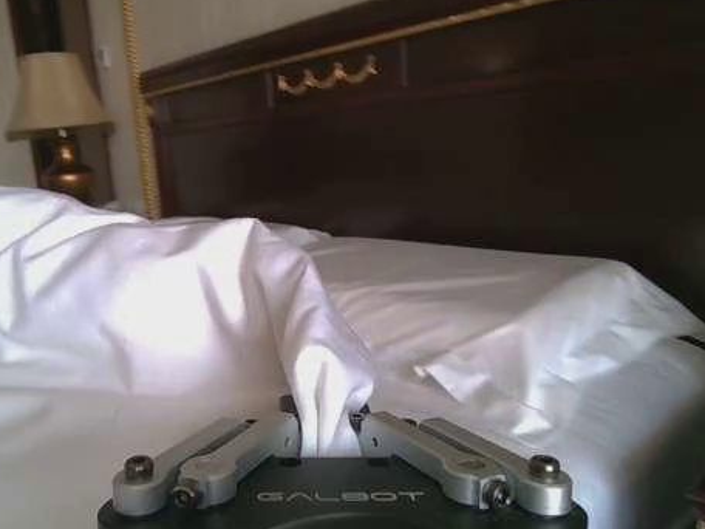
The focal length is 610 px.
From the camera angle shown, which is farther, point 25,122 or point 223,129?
point 25,122

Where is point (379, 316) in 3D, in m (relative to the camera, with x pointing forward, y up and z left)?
(0.860, -0.073, -0.036)

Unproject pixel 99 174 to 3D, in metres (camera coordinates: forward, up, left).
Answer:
(2.578, 0.401, 1.118)

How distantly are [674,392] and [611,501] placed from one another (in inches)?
9.23

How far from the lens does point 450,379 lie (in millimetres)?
750

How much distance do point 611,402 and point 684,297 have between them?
1.089ft

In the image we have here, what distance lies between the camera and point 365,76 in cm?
135.1

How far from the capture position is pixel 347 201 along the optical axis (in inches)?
58.06

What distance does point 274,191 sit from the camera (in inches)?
65.60

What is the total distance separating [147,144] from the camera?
2.122m

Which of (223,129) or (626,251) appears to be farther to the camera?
(223,129)

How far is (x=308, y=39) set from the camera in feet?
4.714

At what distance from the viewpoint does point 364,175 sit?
142.0 centimetres

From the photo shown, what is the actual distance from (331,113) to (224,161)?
0.497 meters

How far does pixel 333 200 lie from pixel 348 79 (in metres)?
0.293

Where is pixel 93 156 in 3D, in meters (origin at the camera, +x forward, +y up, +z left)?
(2.601, 0.482, 1.157)

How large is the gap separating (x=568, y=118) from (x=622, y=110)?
0.290 feet

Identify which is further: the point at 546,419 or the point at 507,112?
the point at 507,112

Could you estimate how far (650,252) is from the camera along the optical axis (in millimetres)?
1004

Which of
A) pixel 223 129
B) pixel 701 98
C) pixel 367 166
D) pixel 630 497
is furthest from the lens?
pixel 223 129

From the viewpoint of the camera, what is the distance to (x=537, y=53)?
1071mm

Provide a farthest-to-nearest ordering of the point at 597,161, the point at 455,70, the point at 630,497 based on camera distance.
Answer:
the point at 455,70 > the point at 597,161 > the point at 630,497

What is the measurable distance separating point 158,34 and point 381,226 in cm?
118.6
